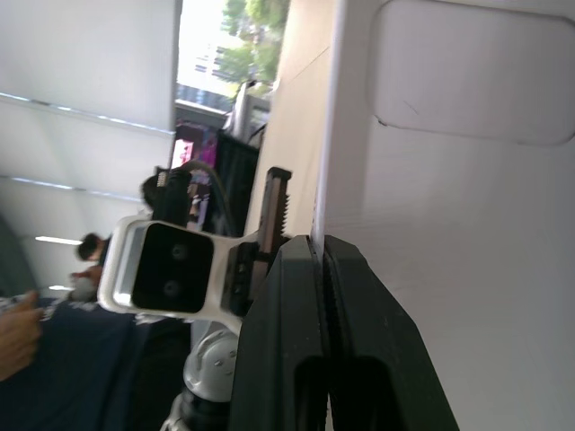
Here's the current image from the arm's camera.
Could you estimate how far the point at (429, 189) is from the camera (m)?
In camera coordinates, the point at (429, 189) has a depth of 0.113 m.
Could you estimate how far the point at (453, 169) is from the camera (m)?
In camera coordinates, the point at (453, 169) has a depth of 0.115 m.
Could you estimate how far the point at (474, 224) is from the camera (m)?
In camera coordinates, the point at (474, 224) has a depth of 0.114 m.
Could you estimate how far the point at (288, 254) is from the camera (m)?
In camera coordinates, the point at (288, 254) has a depth of 0.079 m.
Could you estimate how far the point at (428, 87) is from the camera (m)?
In camera coordinates, the point at (428, 87) has a depth of 0.114 m.
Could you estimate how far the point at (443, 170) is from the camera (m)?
In camera coordinates, the point at (443, 170) has a depth of 0.114 m.
